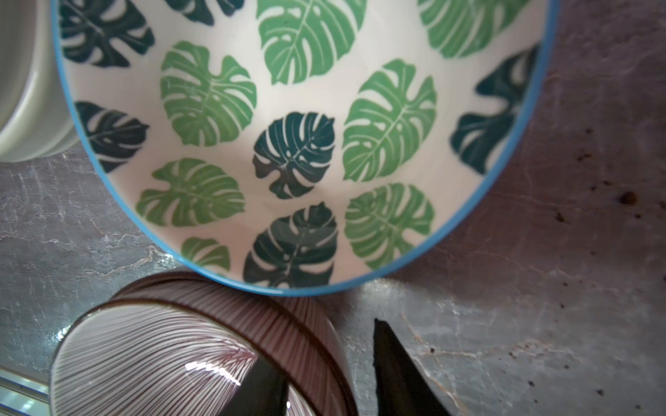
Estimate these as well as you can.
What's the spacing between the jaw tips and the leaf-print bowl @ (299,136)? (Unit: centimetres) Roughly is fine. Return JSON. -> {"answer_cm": 8}
